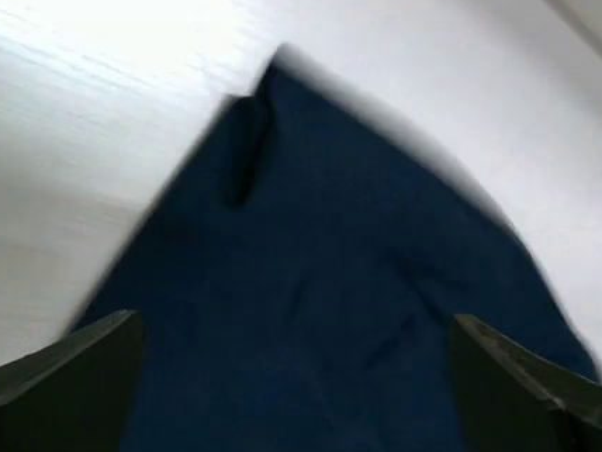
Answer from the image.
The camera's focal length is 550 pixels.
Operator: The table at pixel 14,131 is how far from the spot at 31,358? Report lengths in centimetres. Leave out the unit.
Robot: 12.8
